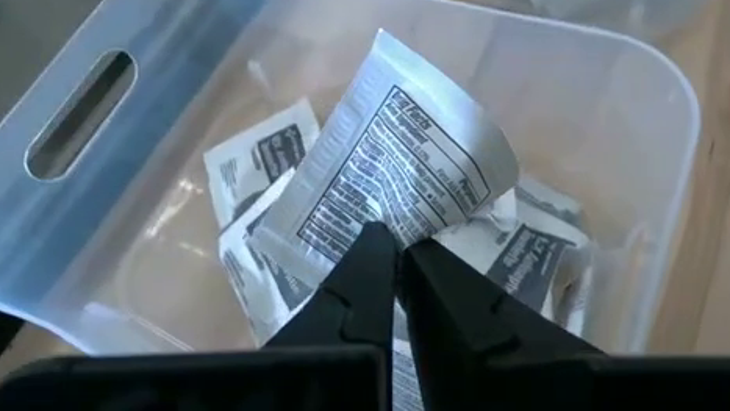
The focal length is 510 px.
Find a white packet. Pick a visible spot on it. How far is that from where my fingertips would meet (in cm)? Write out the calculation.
Where the fingertips would meet: pixel (404, 250), depth ≈ 11.0 cm
White packet: pixel (264, 150), depth ≈ 22.7 cm
Ahead = object depth − fingertip depth = 22.7 − 11.0 = 11.7 cm
Right of the fingertips ≈ -5.2 cm
Down from the fingertips ≈ -2.4 cm
Distance = √(ahead² + right² + down²) = √(11.7² + (-5.2)² + (-2.4)²) = 13.0 cm
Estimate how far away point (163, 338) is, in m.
0.204
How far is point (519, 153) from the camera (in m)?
0.210
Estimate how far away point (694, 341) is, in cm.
16.6
